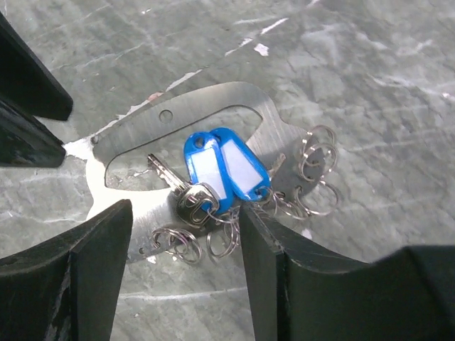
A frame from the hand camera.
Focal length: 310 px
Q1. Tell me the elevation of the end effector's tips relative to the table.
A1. about 0.038 metres

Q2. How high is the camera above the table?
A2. about 0.185 metres

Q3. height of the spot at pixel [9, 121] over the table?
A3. about 0.094 metres

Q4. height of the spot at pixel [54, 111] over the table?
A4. about 0.055 metres

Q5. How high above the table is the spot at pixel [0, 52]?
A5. about 0.084 metres

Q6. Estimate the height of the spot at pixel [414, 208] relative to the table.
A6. about 0.000 metres

